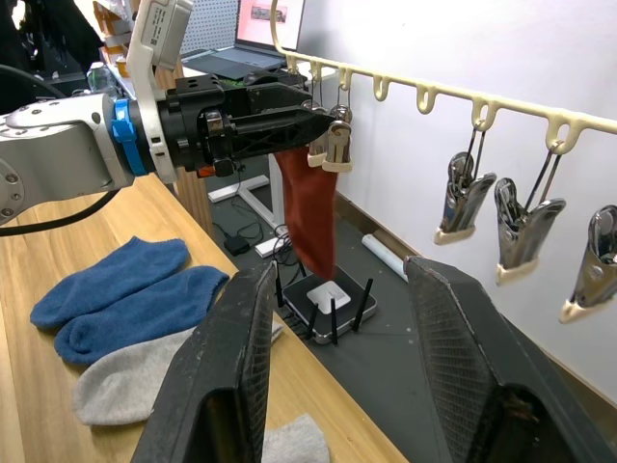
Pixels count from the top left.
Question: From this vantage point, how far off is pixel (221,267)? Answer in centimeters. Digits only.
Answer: 49.2

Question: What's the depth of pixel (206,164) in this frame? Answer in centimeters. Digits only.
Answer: 26.1

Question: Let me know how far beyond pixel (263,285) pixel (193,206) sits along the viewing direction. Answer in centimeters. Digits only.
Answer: 57.9

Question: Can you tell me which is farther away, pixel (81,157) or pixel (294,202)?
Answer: pixel (294,202)

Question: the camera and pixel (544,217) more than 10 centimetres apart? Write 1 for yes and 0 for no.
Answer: 1

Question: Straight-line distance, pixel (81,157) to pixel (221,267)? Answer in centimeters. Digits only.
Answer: 27.7

